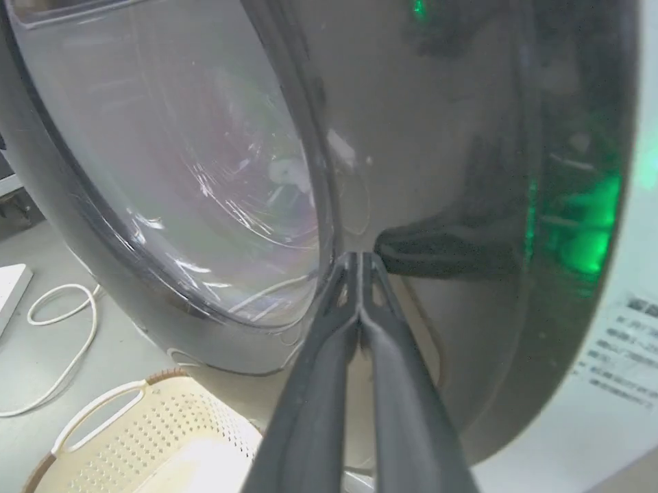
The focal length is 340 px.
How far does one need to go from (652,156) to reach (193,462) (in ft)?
2.052

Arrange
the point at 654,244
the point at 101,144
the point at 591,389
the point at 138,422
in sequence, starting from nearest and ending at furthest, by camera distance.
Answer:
the point at 654,244
the point at 591,389
the point at 101,144
the point at 138,422

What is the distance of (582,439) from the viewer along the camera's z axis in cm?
14.0

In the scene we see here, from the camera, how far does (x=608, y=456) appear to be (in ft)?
0.452

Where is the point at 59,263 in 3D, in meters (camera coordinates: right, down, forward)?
(-0.688, 0.043, 0.886)

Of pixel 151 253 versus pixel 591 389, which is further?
pixel 151 253

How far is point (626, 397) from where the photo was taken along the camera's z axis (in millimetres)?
115

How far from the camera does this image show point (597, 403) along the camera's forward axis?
0.411 feet

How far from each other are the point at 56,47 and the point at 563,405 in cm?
38.2

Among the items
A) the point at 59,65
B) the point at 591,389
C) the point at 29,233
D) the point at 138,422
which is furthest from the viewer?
the point at 29,233

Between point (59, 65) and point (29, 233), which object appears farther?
point (29, 233)

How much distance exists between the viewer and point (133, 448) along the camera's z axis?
0.467 m

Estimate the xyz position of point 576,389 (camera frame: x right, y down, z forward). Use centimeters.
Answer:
(10.0, 5.8, 12.7)

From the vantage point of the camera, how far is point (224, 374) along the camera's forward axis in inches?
11.23

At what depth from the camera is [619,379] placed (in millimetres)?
114

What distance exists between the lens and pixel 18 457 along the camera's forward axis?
1.738 ft

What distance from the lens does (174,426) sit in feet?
1.655

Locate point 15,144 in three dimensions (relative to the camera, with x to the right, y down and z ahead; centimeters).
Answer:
(-28.1, -9.2, 30.7)

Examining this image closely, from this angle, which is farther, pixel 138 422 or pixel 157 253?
pixel 138 422

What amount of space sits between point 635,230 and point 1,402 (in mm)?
888

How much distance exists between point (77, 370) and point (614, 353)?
806 mm

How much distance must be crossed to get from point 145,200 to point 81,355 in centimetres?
53.7

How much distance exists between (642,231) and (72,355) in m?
0.853
